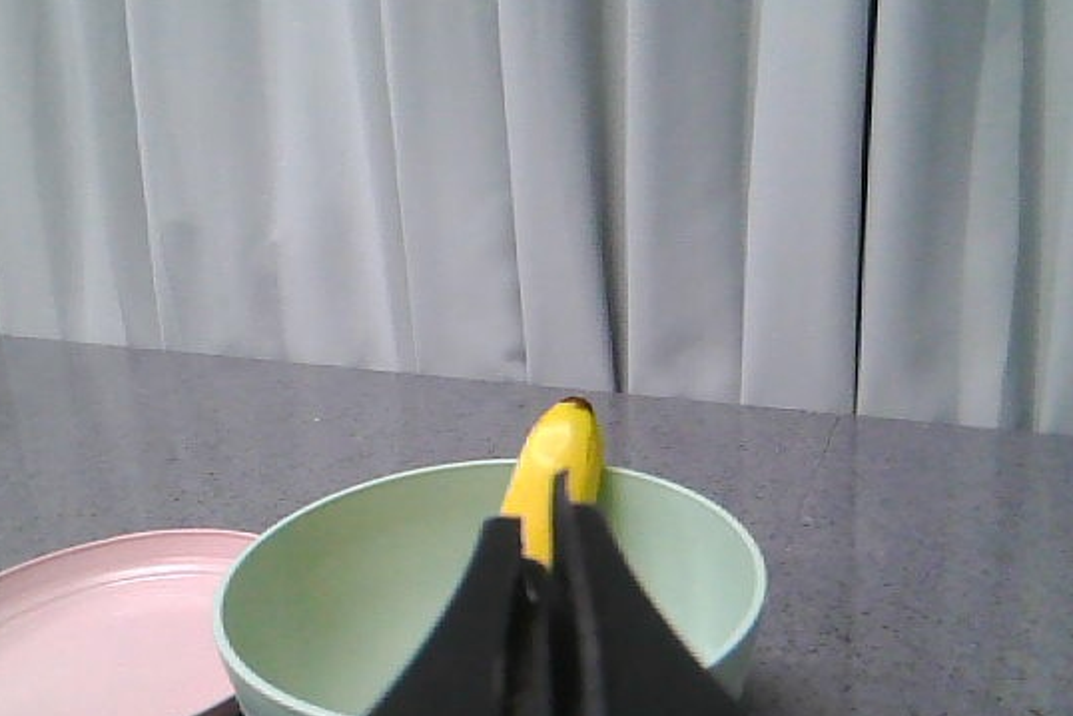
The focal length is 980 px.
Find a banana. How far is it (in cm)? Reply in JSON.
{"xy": [565, 439], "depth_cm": 42.5}
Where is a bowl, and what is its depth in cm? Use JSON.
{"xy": [330, 601], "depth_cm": 41.6}
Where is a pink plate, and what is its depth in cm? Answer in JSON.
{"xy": [68, 669], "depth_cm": 47.8}
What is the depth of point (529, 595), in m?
0.09
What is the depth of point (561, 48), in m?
0.80
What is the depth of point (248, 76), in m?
0.94
